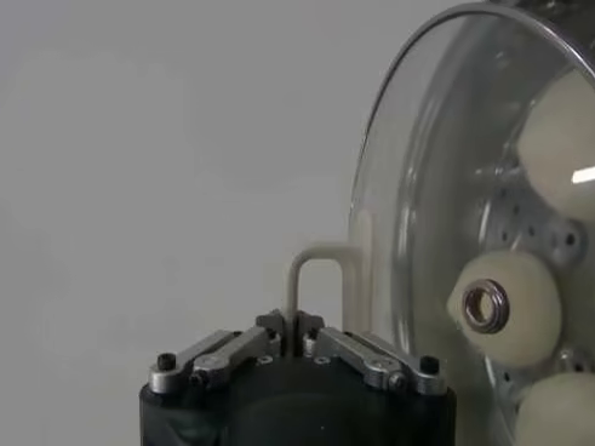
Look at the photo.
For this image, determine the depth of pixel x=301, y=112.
About 555mm
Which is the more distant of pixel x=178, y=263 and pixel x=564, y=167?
Pixel x=178, y=263
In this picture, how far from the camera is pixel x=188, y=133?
About 530mm
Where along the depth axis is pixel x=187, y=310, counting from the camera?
About 518mm
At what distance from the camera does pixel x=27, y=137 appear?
About 498mm
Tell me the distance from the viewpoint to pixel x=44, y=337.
About 496mm
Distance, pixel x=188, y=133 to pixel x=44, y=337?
About 330mm
